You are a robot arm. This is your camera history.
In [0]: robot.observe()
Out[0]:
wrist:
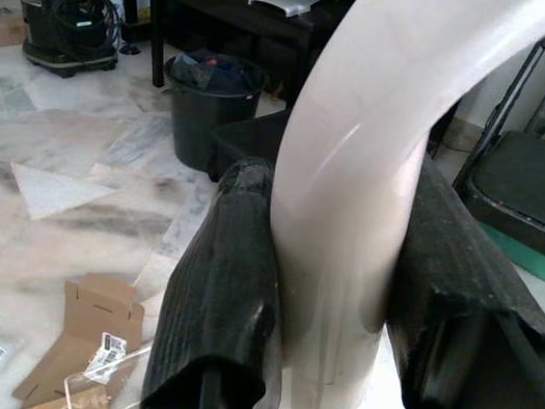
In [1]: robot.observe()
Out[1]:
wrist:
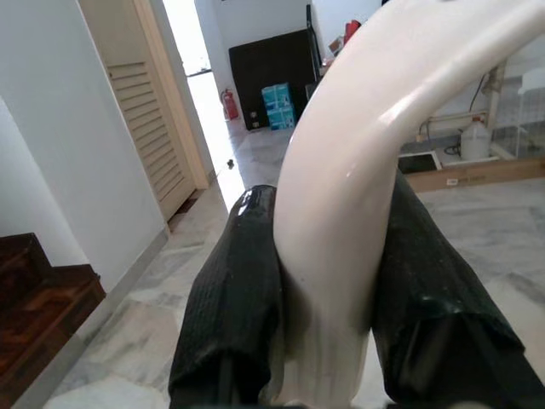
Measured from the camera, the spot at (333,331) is 6.9cm away.
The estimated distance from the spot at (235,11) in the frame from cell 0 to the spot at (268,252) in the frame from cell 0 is 115.4cm.
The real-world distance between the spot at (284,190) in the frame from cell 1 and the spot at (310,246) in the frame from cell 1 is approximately 1.1cm.
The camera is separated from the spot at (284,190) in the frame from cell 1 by 6.2cm.
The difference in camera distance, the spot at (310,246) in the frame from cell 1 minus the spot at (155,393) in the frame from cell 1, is -90.6cm.
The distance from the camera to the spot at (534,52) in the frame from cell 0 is 75.9cm.
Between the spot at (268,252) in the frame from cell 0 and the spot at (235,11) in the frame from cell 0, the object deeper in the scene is the spot at (235,11) in the frame from cell 0.
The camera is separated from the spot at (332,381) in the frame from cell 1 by 8.0cm.
